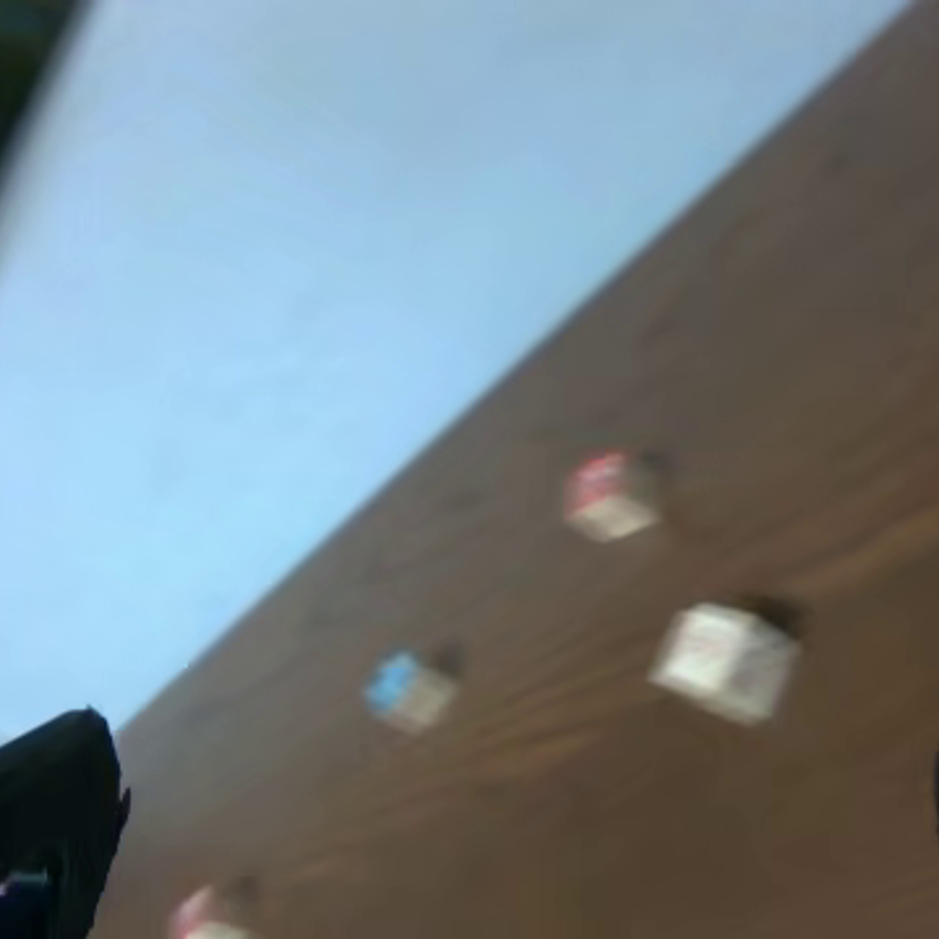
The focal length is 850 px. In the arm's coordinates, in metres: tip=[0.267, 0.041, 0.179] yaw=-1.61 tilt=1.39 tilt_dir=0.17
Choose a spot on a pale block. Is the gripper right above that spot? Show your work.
Pale block: at (723, 655)
Where the gripper would land: right of the image
Offset right in the image ≈ -0.074 m
Offset up in the image ≈ 0.135 m
Image right, in the arm's axes = (cos(yaw), sin(yaw)) = (cos(-1.61), sin(-1.61)) = (-0.039, -0.999)
Image up, in the arm's axes = (-sin(yaw), cos(yaw)) = (0.999, -0.039)
Move = offset right × image right + offset up × image up = -0.074 × (-0.039, -0.999) + 0.135 × (0.999, -0.039) = (0.138, 0.069) m
New position = tip + move = (0.267, 0.041) + (0.138, 0.069) = (0.405, 0.110) m
Length of the move = √(0.138² + 0.069²) = 0.154 m
Lined up (within 0.02 m)? 0.154 ≥ 0.02, so no
